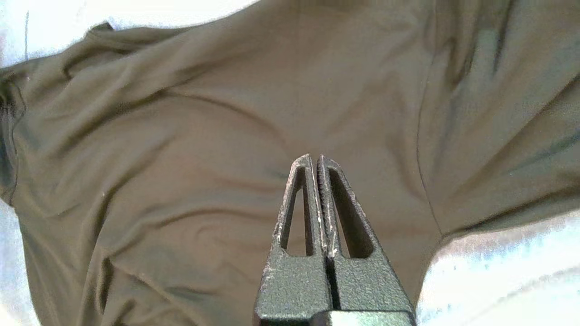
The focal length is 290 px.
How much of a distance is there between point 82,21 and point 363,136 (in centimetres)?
35.6

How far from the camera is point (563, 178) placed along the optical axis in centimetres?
19.7

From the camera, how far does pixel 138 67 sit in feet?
1.012

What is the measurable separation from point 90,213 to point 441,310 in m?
0.380

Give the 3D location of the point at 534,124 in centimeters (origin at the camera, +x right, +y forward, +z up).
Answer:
(17.3, 20.3, 2.9)

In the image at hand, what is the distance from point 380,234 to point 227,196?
0.147m

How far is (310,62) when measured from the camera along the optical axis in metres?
0.255

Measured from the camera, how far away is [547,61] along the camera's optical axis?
197 millimetres

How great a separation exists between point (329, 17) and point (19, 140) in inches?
16.76

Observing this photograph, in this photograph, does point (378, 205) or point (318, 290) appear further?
point (378, 205)

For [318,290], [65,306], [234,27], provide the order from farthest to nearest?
[65,306], [234,27], [318,290]

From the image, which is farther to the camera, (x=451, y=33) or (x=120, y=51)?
(x=120, y=51)

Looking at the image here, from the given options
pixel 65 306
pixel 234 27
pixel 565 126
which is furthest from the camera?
pixel 65 306

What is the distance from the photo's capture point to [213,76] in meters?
0.286

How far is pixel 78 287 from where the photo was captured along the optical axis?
1.192 ft

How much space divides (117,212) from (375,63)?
0.316m

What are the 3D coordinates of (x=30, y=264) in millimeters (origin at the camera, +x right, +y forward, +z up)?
(-347, 389, -133)

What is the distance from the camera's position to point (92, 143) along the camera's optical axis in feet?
1.129

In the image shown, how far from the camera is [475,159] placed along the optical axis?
21.6cm

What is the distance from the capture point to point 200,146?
0.297 m

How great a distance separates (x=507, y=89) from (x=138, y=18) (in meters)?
0.356

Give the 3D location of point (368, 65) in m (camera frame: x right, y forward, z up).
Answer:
(0.065, 0.241, 0.083)

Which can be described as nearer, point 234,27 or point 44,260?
point 234,27
